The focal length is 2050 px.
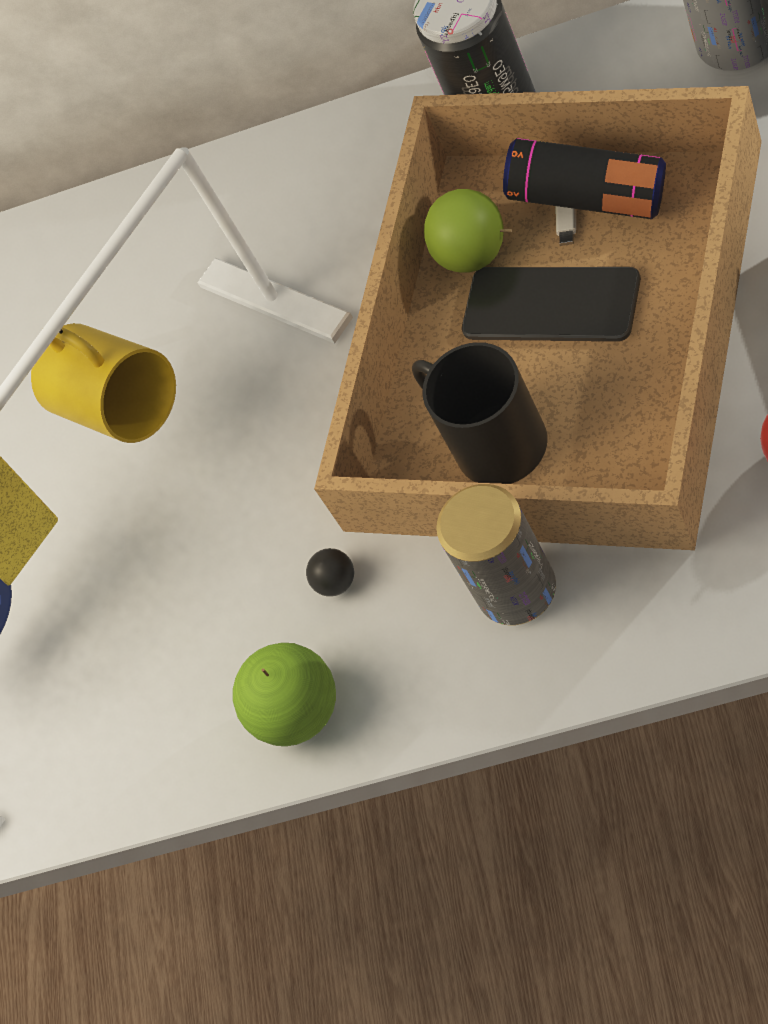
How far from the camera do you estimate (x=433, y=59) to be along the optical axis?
179.5 cm

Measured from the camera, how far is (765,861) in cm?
221.9

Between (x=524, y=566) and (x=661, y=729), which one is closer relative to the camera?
(x=524, y=566)

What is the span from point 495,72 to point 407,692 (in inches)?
22.06

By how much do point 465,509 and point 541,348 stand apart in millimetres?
249

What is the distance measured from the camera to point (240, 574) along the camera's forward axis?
5.699 feet

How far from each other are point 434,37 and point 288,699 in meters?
0.593

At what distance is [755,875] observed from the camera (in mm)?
2215

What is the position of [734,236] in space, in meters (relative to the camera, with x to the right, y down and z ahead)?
(0.290, -0.228, 1.699)

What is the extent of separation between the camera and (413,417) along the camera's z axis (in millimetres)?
1756

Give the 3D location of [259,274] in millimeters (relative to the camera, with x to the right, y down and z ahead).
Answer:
(-110, -211, 1819)

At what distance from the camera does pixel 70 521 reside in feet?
5.969

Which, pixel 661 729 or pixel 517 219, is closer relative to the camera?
pixel 517 219

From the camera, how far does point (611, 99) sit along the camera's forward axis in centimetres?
176.1

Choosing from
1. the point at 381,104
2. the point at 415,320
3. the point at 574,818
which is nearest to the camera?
the point at 415,320

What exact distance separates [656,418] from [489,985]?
2.719ft

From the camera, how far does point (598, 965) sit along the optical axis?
7.287 feet
